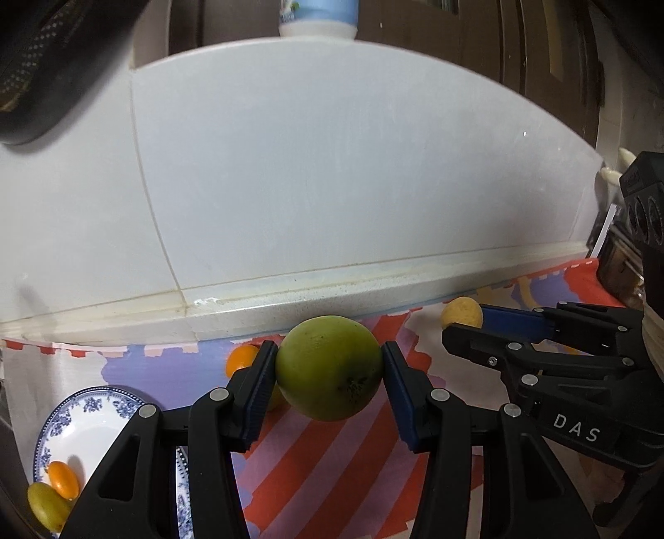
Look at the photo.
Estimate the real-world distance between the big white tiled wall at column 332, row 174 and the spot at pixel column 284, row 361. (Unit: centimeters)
13.4 cm
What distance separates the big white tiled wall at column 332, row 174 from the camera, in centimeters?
17.1 cm
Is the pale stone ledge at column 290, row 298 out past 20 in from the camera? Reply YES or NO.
NO
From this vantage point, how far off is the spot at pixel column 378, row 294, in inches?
9.3 in
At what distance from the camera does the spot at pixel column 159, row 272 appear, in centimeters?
18.2 cm
